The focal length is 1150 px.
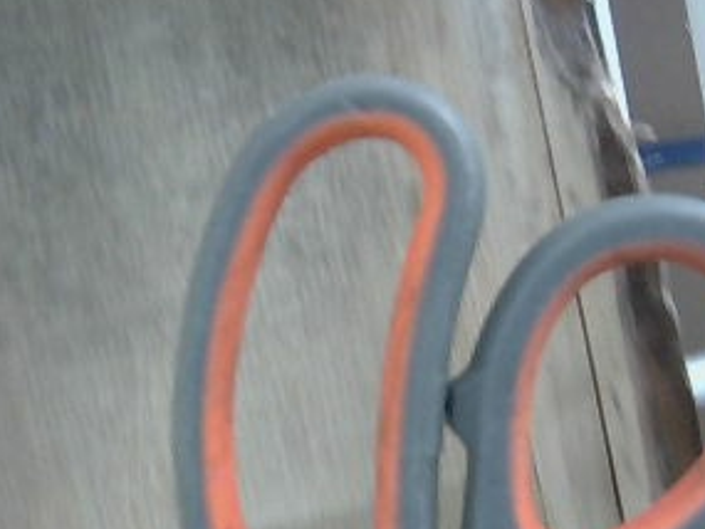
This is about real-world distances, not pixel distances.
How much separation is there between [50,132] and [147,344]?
55 mm

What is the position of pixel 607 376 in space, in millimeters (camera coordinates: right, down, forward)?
(52, 23, 234)

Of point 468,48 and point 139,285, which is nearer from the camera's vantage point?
point 468,48

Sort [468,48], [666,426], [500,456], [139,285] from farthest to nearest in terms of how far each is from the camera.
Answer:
[139,285]
[468,48]
[666,426]
[500,456]

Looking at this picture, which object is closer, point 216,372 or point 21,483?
point 216,372

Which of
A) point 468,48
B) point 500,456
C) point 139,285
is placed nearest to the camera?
point 500,456

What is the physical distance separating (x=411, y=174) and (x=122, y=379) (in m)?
0.085

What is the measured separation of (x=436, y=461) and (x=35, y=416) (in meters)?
0.155

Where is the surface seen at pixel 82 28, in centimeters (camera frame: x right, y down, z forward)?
(-6.3, -5.5, 27.5)

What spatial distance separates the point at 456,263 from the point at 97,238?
5.79 inches

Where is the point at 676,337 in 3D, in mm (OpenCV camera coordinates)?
(61, 14, 216)

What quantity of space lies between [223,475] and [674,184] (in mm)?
288

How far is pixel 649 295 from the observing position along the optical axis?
0.215 metres

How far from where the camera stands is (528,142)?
243mm

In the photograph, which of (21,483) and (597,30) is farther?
(21,483)

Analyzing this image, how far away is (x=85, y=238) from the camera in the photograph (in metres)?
0.274

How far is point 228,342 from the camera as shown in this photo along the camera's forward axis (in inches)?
5.92

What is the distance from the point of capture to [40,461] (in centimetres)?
27.3

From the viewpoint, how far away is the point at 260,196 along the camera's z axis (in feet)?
0.493

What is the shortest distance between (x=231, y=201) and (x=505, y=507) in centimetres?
5.3

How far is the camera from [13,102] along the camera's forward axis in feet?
0.898

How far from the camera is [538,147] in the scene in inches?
9.56

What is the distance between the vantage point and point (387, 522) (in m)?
0.145
